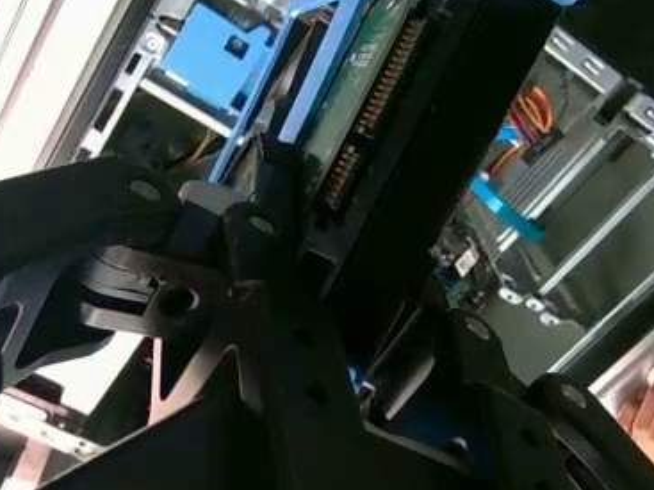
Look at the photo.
**What's the distance from my viewpoint to the surface at <305, 250>? No need to be exact.**
roughly 12cm

**distance the surface at <220, 433> and the surface at <428, 250>
No need to be exact.**
roughly 5cm

**What's the depth of the surface at <220, 433> in this frame? No need to be exact.**
roughly 8cm

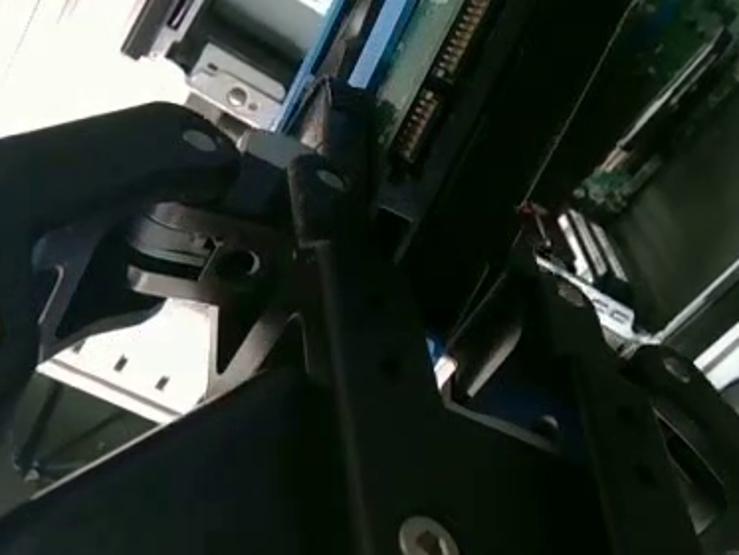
**What's the distance from my viewpoint to the surface at <421, 284>? No need to be exact.**
roughly 12cm

**distance the surface at <728, 52> and the surface at <212, 278>
No need to be exact.**
roughly 50cm

**What's the depth of the surface at <728, 52> in this frame? No need to be exact.**
roughly 51cm

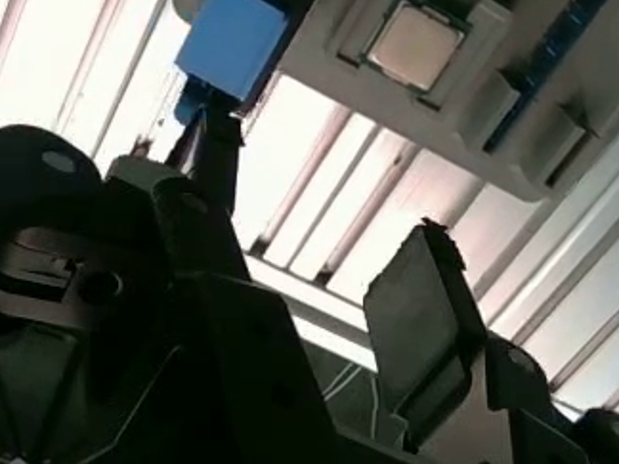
**What's the distance from my viewpoint to the surface at <115, 298>? No need to be exact.**
roughly 10cm

**distance the surface at <115, 298> and the surface at <428, 344>
No need to be exact.**
roughly 5cm

**What's the depth of the surface at <476, 16> in this frame? No need to be exact.**
roughly 34cm

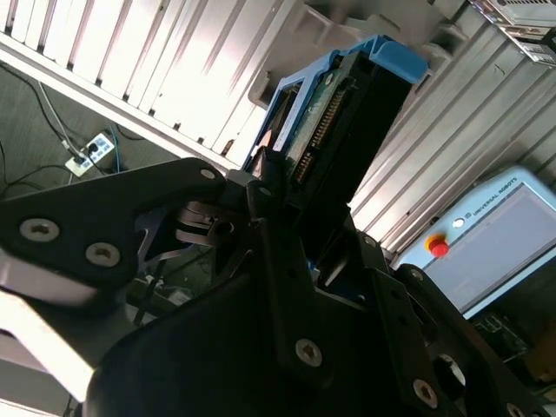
**What's the distance from my viewpoint to the surface at <401, 205>? No need to be exact.**
roughly 59cm

**distance the surface at <340, 95> and the surface at <166, 331>
No need to be exact.**
roughly 9cm

**What's the depth of the surface at <98, 21> in this frame? No need to be exact.**
roughly 44cm

